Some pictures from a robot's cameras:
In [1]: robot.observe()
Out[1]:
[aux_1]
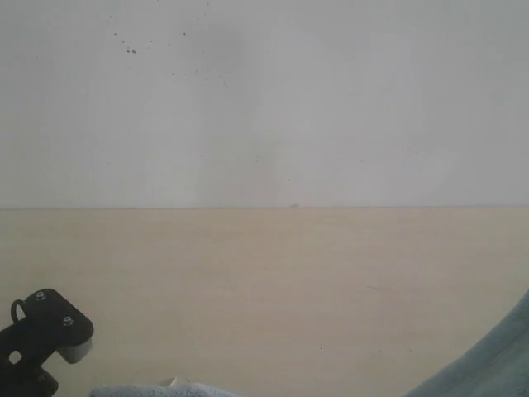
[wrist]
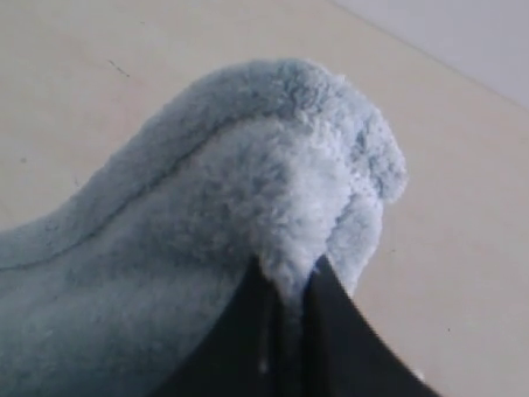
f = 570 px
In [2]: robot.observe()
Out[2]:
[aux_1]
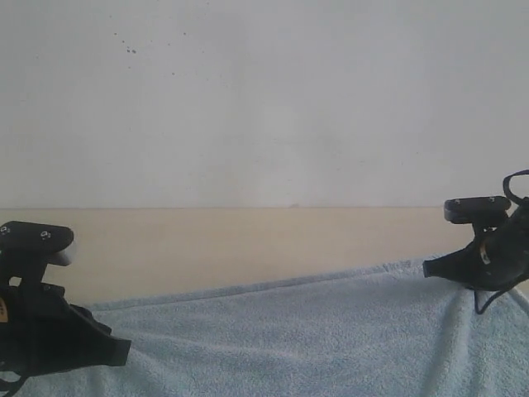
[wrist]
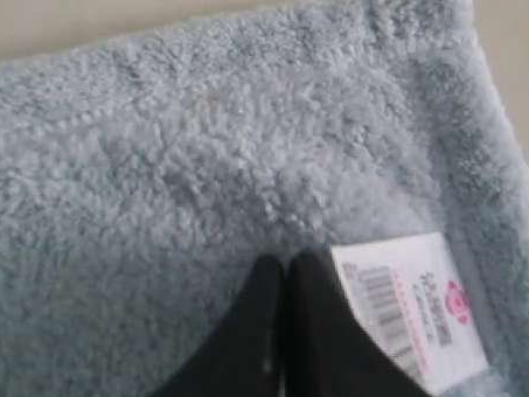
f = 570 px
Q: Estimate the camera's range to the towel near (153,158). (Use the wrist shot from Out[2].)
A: Around 124 millimeters
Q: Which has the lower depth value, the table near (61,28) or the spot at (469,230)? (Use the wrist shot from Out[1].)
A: The table near (61,28)
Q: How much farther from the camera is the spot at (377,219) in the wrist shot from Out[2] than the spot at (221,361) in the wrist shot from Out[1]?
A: 47 millimeters
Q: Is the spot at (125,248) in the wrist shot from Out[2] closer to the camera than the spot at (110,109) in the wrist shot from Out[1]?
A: Yes
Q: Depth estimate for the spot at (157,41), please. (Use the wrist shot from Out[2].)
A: Around 128 millimeters
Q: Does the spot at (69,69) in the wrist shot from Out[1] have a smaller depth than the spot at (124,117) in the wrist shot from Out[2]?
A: No
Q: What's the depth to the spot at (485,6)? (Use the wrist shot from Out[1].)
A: Around 602 millimeters
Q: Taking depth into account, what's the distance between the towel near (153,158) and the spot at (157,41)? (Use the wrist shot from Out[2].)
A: Around 27 millimeters
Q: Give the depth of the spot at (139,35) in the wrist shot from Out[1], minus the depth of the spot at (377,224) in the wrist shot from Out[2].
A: 399 millimeters
